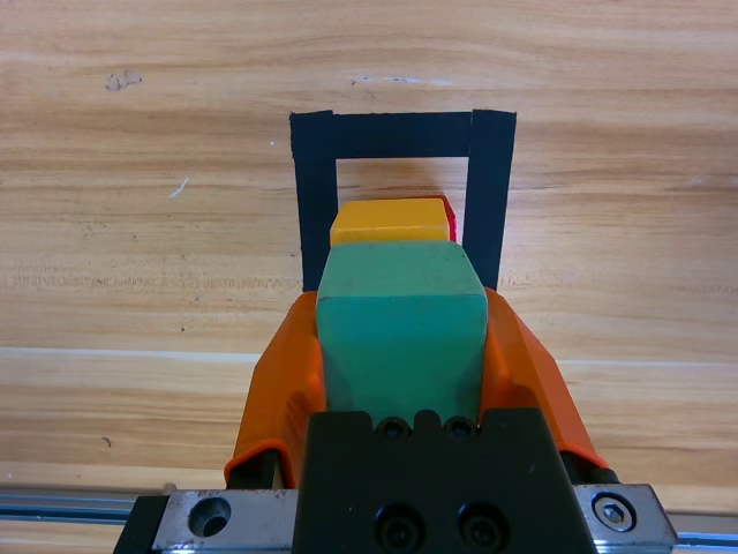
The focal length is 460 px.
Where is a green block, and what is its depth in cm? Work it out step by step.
Location: (400, 305)
Endpoints: (318, 332), (486, 332)
Apparent size = 486 - 318 = 168 px
Physical size ≈ 4.3 cm
Distance = focal length · physical size / apparent size = 460 · 4.3 / 168 = 11.8 cm
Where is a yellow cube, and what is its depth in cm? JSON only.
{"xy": [406, 218], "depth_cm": 15.6}
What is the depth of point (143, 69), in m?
0.205
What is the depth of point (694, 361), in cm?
24.9
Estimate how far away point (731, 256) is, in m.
0.224
